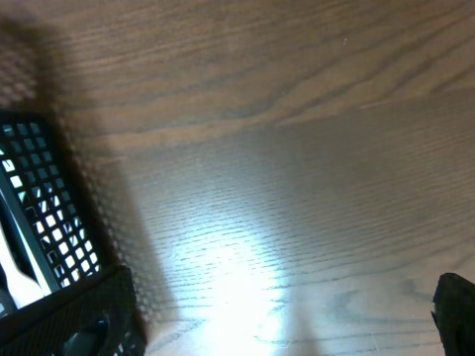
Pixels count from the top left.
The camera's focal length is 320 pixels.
Tell me which way, left or right, the TCP should go for the white spoon @ (25, 291). Left for the white spoon @ (25, 291).
How far should the hand move laterally to line up with the black basket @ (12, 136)? Something like 20.2 cm to the left.
How far away from the viewer does the white spoon @ (25, 291) sit? Somewhere near 30.8 cm.
How far forward must the end effector still travel before its fingertips draw level with the black basket? Approx. 15.5 cm.
